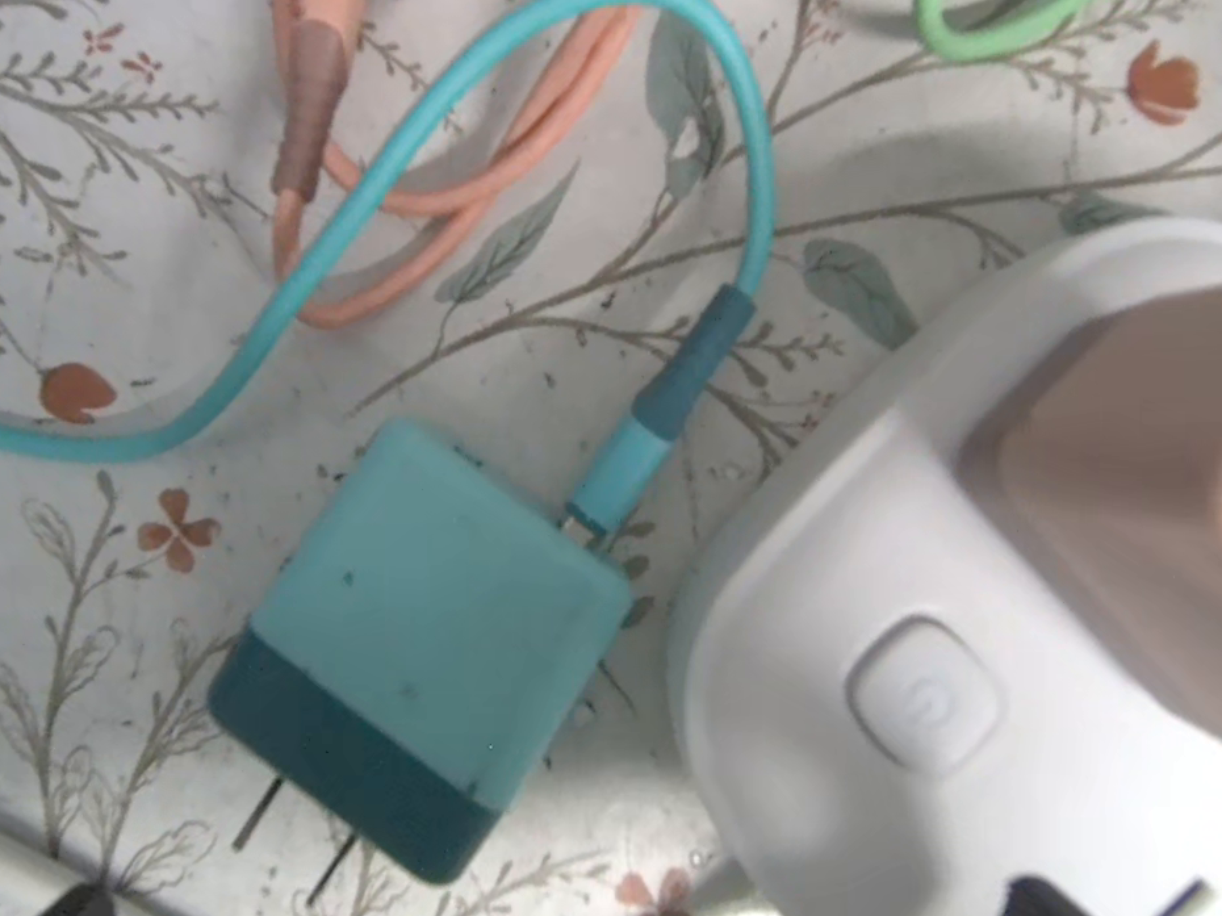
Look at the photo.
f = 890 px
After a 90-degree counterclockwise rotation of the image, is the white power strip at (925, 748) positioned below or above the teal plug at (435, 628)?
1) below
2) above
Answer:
2
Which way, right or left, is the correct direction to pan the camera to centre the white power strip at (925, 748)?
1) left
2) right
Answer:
2
